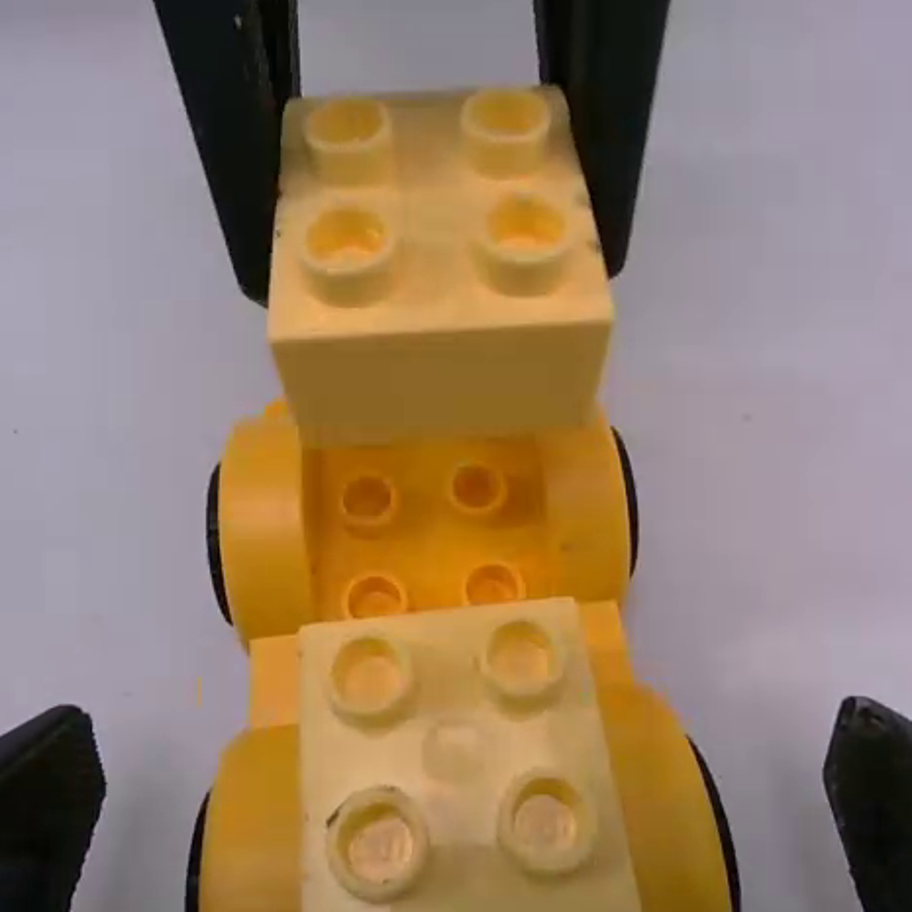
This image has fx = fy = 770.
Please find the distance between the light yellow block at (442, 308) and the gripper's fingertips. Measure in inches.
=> 2.2 in
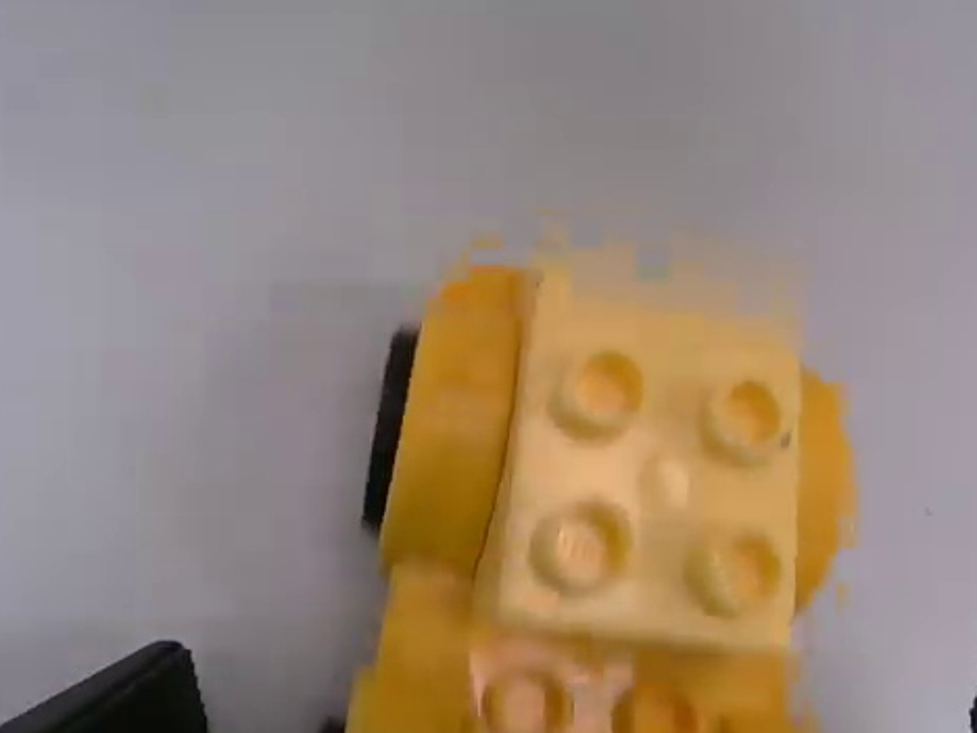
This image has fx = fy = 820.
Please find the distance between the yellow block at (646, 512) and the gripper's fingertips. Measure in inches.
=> 1.0 in
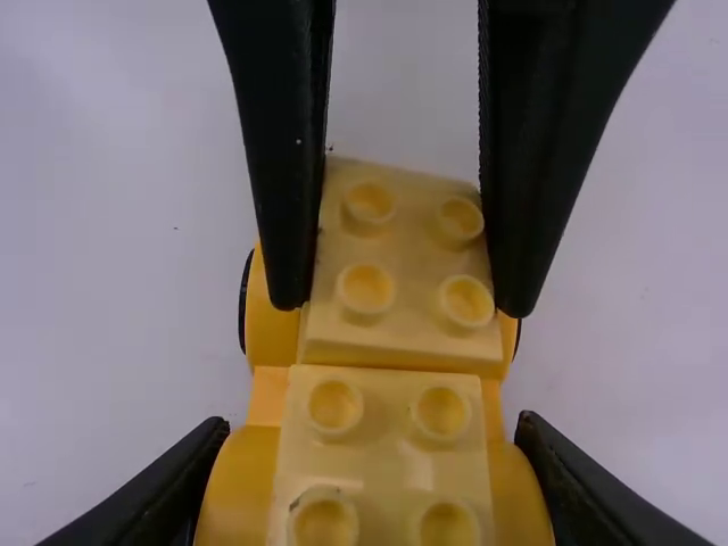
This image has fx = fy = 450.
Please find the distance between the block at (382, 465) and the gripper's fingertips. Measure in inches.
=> 1.3 in
